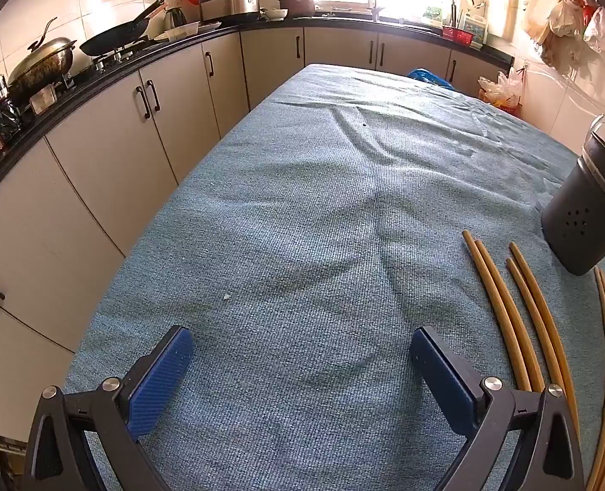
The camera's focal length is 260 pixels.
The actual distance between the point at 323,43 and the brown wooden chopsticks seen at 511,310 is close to 1380 millimeters.
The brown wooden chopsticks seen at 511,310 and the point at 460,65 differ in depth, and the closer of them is the brown wooden chopsticks seen at 511,310.
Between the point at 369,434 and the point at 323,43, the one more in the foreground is the point at 369,434.
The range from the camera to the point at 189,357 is 100 millimeters.
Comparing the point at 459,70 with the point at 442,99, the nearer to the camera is the point at 442,99.
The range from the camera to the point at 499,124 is 280 millimeters.
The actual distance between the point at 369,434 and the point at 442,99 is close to 432 millimeters.
